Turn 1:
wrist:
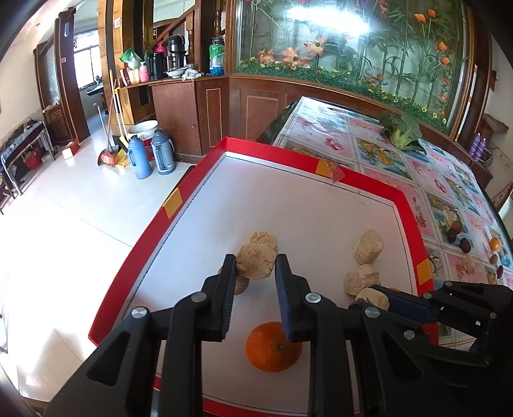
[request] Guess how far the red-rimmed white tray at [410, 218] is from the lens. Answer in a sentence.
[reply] The red-rimmed white tray at [410, 218] lies at roughly 18.9 centimeters from the camera.
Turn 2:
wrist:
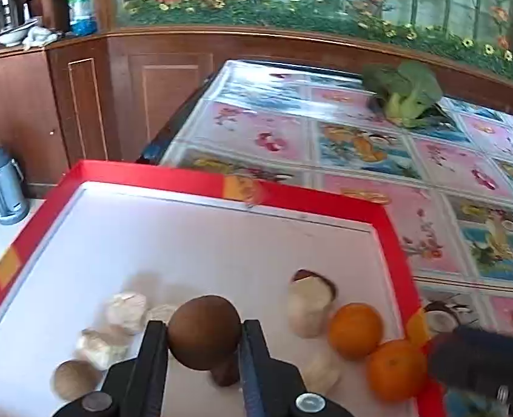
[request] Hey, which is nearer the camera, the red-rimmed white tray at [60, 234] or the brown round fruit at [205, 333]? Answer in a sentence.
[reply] From the camera's viewpoint, the closer of the red-rimmed white tray at [60, 234] and the brown round fruit at [205, 333] is the brown round fruit.
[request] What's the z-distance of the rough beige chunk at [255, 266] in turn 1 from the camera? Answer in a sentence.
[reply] The depth at the rough beige chunk at [255, 266] in turn 1 is 11.3 centimeters.
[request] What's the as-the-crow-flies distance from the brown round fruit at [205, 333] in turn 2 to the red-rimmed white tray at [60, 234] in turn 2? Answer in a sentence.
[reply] The straight-line distance between the brown round fruit at [205, 333] in turn 2 and the red-rimmed white tray at [60, 234] in turn 2 is 19.5 centimeters.
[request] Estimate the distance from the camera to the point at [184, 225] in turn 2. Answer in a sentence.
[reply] Seen from the camera, the point at [184, 225] in turn 2 lies at a depth of 27.9 centimeters.
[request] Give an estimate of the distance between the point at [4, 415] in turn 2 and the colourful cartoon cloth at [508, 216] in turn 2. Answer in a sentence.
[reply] The point at [4, 415] in turn 2 and the colourful cartoon cloth at [508, 216] in turn 2 are 49.2 centimeters apart.
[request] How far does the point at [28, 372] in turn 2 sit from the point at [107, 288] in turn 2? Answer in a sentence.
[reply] The point at [107, 288] in turn 2 and the point at [28, 372] in turn 2 are 7.5 centimeters apart.
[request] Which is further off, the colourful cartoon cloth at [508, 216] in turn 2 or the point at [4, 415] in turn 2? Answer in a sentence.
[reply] Of the colourful cartoon cloth at [508, 216] in turn 2 and the point at [4, 415] in turn 2, the one with the larger depth is the colourful cartoon cloth at [508, 216] in turn 2.
